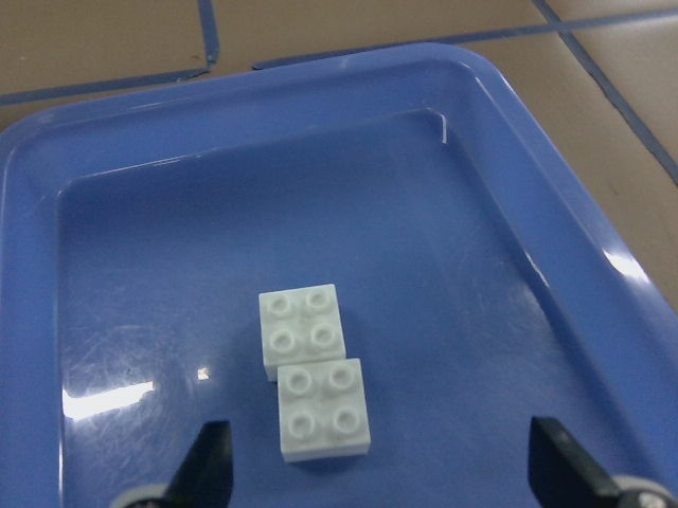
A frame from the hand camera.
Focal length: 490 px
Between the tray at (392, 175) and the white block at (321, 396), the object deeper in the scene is the tray.
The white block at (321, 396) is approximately 0.031m in width.
